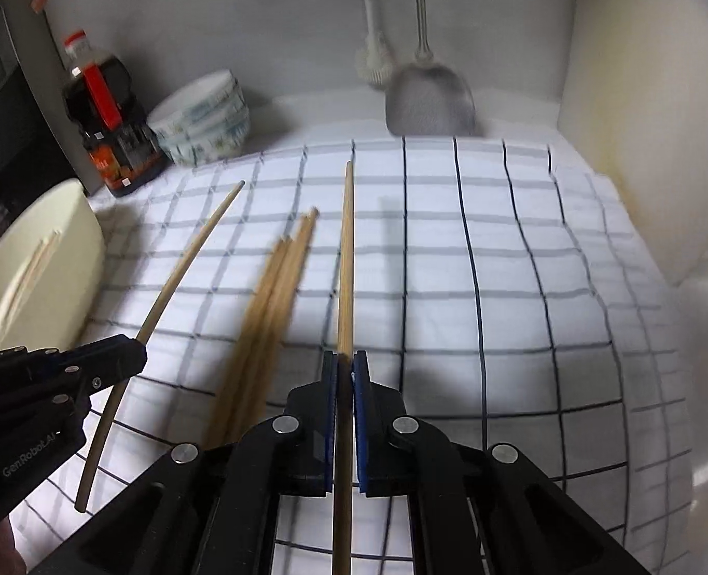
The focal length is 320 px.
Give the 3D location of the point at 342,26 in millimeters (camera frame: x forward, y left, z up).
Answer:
(281, 11, 306)

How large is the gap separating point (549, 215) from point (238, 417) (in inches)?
10.98

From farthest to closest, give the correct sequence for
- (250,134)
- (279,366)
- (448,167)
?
(250,134), (448,167), (279,366)

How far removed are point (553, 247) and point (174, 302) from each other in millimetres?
300

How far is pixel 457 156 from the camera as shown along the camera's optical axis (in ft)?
0.86

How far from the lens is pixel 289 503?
5.34 inches

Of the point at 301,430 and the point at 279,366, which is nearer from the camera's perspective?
the point at 301,430

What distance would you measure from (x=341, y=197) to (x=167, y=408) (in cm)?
21.5

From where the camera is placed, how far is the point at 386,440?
78 mm

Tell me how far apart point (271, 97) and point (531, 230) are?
0.35m

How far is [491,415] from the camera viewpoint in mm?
153

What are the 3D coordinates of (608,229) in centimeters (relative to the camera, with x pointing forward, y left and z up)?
(21.7, -22.9, 5.2)

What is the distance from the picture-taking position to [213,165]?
12.32 inches

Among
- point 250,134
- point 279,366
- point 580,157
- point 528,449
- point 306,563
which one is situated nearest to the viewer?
point 306,563

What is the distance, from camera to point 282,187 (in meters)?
0.28

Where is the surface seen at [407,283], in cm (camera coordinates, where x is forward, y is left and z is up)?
(21.1, -3.6, 0.3)

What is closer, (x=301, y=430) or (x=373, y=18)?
(x=301, y=430)

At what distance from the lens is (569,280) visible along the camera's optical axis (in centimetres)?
19.0

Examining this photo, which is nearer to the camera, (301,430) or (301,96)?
(301,430)

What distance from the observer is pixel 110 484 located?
0.14m

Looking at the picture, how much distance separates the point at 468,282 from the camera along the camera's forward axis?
20.4cm

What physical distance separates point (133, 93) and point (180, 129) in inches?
6.22

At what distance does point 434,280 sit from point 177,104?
1.194 feet
